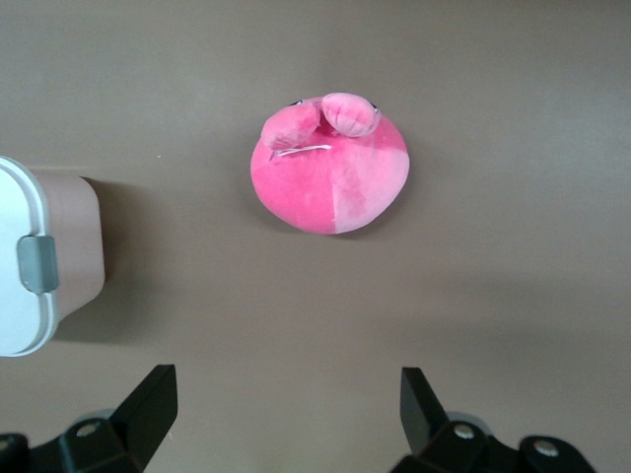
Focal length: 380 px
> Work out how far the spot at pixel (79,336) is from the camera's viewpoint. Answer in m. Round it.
About 0.61 metres
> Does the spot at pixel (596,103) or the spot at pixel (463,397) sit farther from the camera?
The spot at pixel (463,397)
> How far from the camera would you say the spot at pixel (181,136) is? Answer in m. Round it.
About 0.54 metres
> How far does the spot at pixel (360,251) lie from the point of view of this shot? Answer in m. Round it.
About 0.54 metres
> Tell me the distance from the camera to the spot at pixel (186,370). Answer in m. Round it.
About 0.60 metres
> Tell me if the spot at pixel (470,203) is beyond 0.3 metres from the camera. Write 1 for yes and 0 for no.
1
